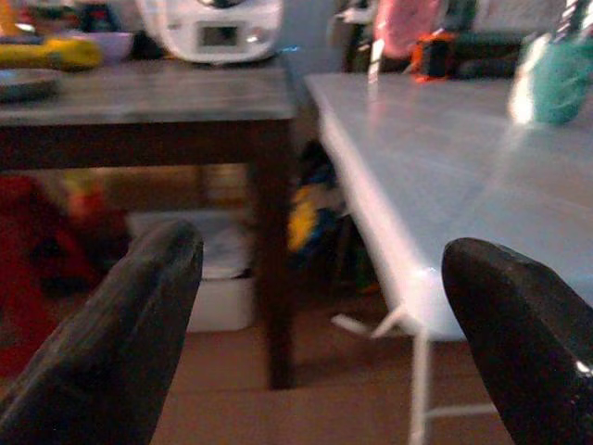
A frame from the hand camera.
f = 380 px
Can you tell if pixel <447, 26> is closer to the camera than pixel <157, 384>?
no
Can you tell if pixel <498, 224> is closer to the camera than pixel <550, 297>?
no
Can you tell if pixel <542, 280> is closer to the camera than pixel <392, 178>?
yes
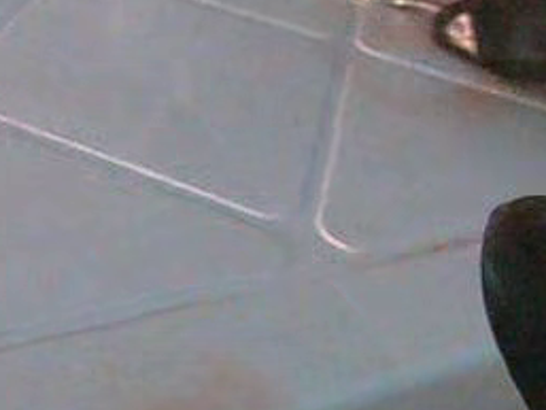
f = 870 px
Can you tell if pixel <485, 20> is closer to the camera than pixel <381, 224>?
no
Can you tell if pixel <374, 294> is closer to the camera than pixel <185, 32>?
yes
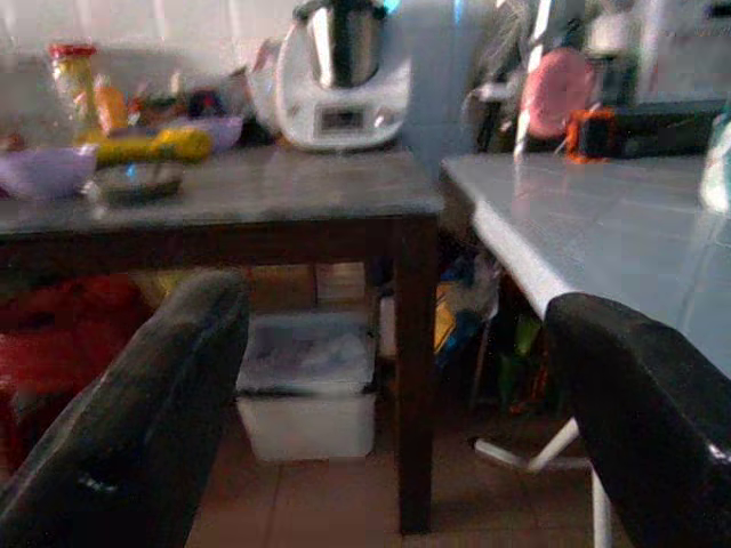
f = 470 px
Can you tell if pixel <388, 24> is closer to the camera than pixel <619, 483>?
no
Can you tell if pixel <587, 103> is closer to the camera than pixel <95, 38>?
yes
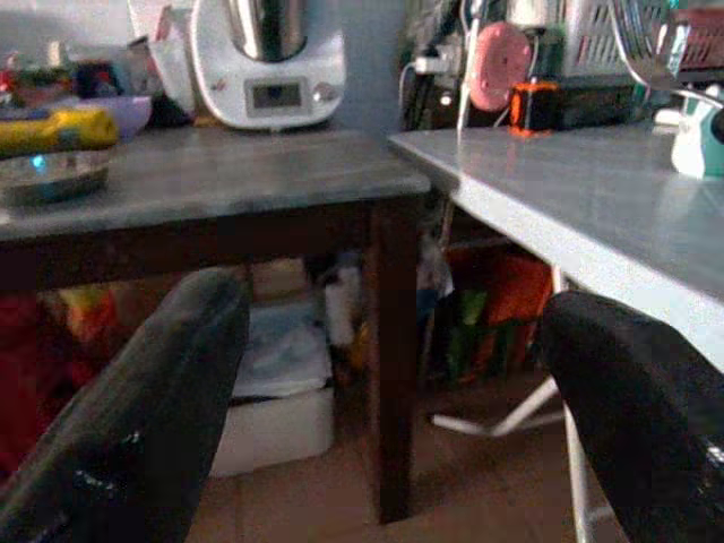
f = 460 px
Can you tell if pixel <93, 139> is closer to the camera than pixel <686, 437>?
no
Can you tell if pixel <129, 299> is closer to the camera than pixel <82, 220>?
no
